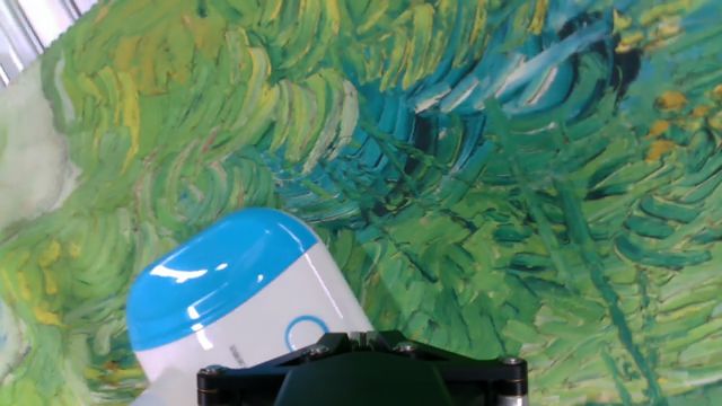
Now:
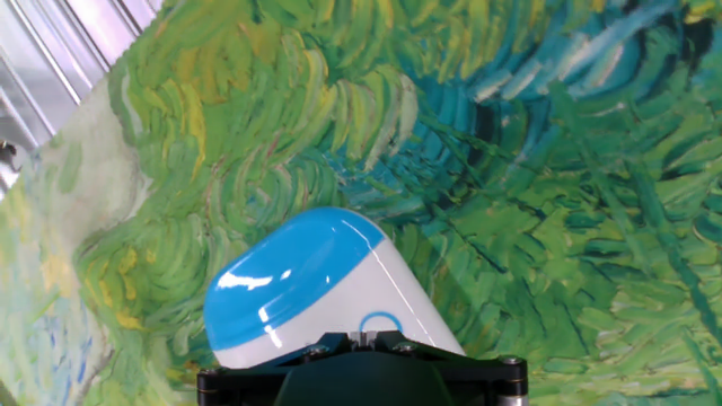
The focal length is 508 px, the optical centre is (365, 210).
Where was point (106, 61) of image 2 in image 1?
[41, 43]
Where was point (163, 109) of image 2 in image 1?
[97, 97]
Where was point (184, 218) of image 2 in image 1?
[112, 211]
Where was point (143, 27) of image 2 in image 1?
[83, 11]
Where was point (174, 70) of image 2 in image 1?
[112, 58]
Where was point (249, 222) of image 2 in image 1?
[180, 219]
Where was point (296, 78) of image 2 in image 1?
[237, 75]
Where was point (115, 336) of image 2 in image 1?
[33, 333]
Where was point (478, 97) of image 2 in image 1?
[418, 108]
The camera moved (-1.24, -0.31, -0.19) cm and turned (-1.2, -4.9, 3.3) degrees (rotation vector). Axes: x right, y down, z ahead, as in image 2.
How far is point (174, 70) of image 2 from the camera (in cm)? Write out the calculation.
In image 1: (112, 58)
Lens distortion: small
Corrected for the turn = (112, 58) rotated by (1.2, 4.9, -3.3) degrees = (155, 66)
Shift in x = 155 - 174 = -19 px
Pixels from centre = 155 - 365 = -210 px
Depth = (focal length × move right - pixels from centre × move ahead) / shift = (508 × (-1.24) - (-210) × (-0.19)) / (-19) = (-629.92 - 39.9) / (-19) = -669.82 / (-19) = 35.3 cm
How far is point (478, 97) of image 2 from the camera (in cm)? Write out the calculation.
In image 1: (418, 108)
Lens distortion: small
Corrected for the turn = (418, 108) rotated by (1.2, 4.9, -3.3) degrees = (456, 91)
Shift in x = 456 - 478 = -22 px
Pixels from centre = 456 - 365 = 91 px
Depth = (focal length × move right - pixels from centre × move ahead) / shift = (508 × (-1.24) - 91 × (-0.19)) / (-22) = (-629.92 - (-17.29)) / (-22) = -612.63 / (-22) = 27.8 cm
